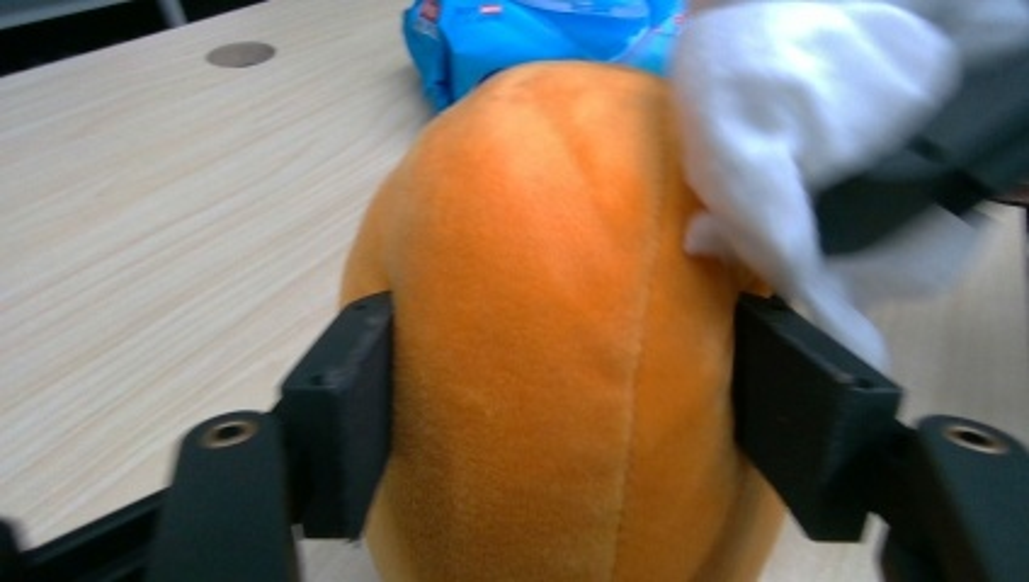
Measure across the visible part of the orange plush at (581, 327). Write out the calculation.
True span ≈ 5.4 cm
Endpoints: (397, 347), (732, 311)
Apparent span = √((732 - 397)² + (347 - 311)²) = 337 px
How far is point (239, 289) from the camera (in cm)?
23.2
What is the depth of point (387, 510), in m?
0.09
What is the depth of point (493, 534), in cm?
7.6
